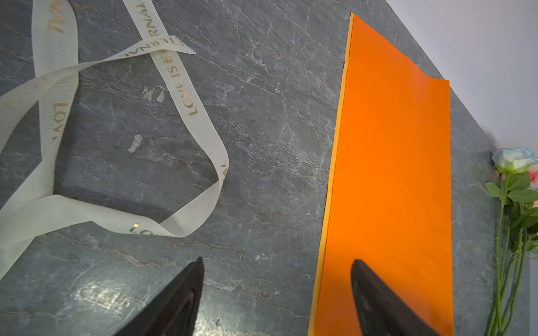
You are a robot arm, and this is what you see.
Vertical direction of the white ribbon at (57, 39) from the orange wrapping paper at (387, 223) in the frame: up
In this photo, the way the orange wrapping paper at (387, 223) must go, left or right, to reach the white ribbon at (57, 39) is left.
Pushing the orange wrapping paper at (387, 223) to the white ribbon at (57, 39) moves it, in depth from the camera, closer
